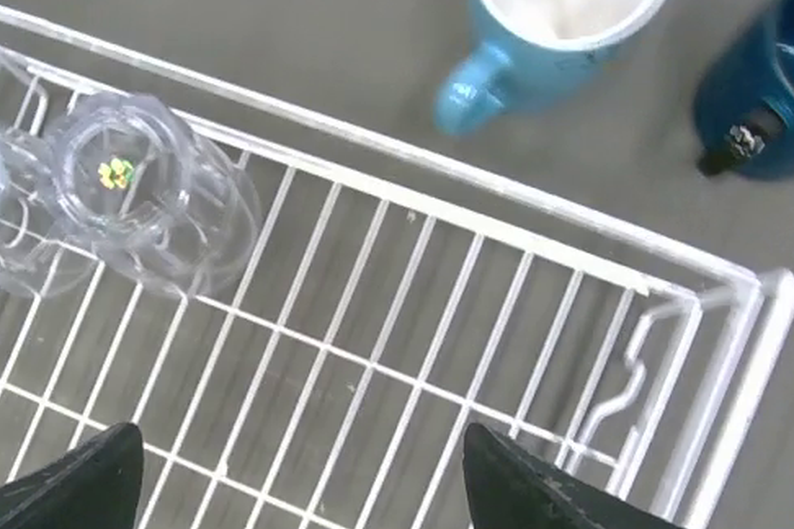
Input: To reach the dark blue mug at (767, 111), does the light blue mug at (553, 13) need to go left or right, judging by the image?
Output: Right.
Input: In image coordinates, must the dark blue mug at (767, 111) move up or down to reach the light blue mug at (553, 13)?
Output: Up.
